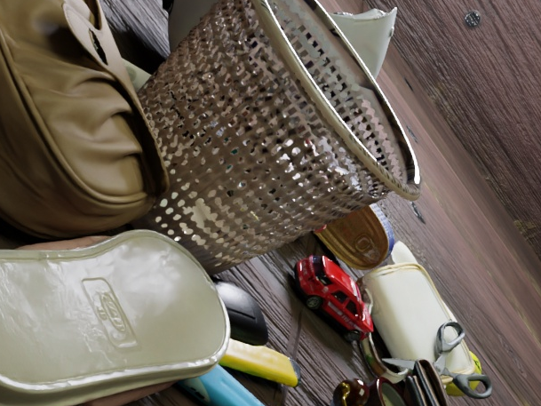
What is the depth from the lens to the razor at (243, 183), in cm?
82.4
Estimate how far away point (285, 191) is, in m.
0.897
